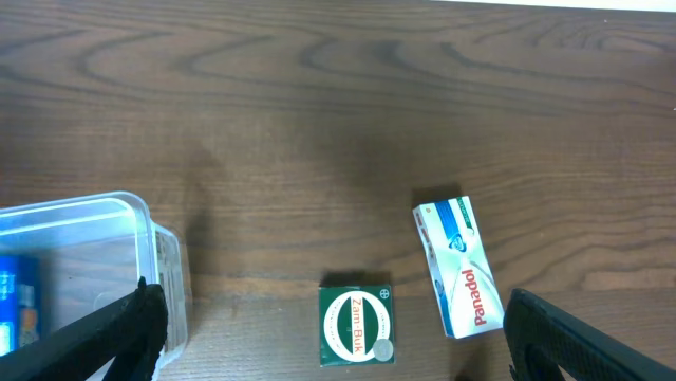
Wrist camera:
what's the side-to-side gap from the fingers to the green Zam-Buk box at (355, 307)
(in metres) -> Something like 0.016 metres right.
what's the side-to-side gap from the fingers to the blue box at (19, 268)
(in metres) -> Something like 0.253 metres left.
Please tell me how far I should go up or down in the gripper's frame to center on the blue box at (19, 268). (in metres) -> Move 0.099 metres down.
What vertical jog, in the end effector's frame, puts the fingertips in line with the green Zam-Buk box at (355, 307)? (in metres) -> Move 0.140 metres down.
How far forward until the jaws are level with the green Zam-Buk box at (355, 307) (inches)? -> Around 5.9 inches to go.
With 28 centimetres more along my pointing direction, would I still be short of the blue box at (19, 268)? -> no
